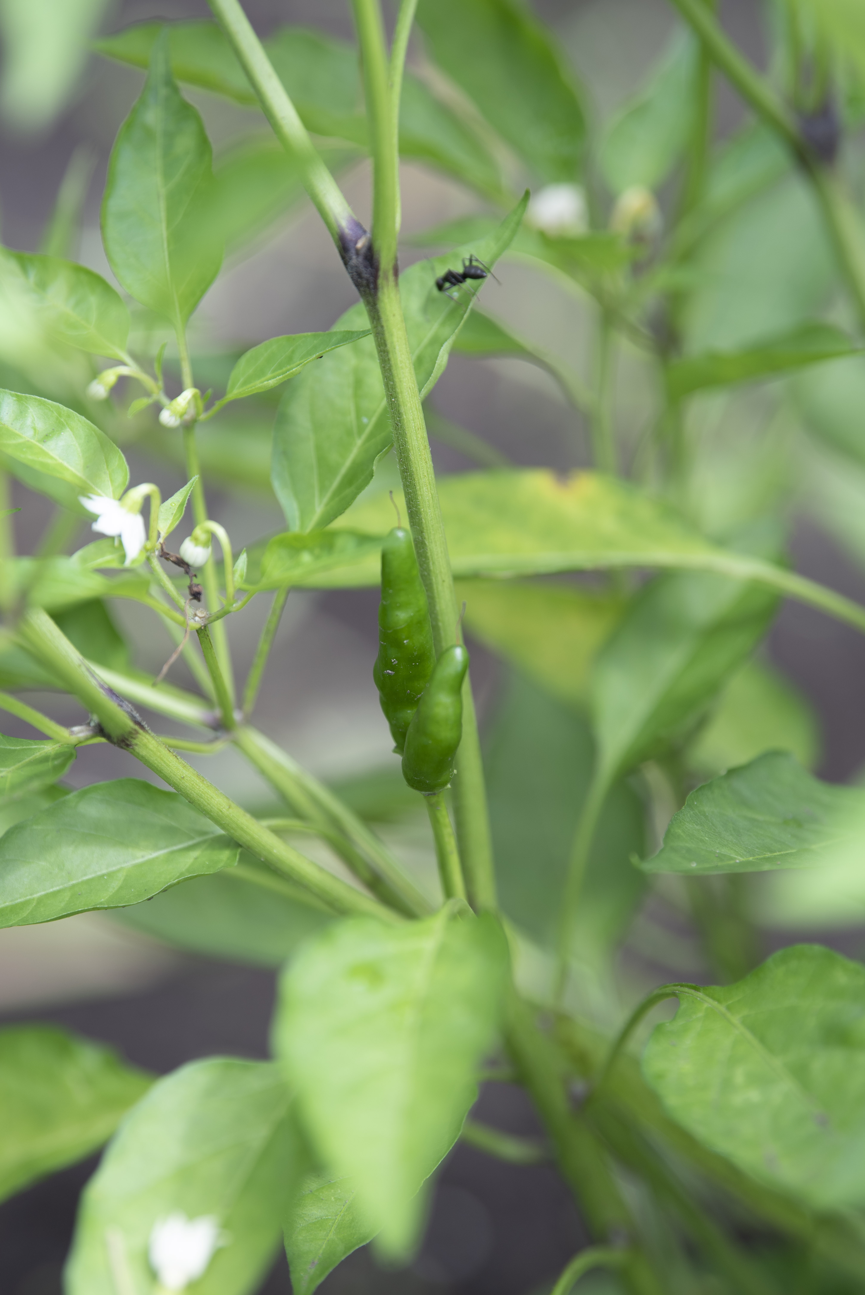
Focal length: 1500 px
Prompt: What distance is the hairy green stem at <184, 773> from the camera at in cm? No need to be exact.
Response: 23

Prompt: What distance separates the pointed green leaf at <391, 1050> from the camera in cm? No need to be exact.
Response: 19

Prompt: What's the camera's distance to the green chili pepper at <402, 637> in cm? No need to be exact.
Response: 23

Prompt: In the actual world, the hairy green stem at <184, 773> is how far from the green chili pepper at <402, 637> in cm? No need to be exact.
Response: 4

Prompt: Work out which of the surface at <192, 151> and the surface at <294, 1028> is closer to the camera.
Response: surface at <294, 1028>

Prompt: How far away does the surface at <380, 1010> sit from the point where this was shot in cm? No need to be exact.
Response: 20

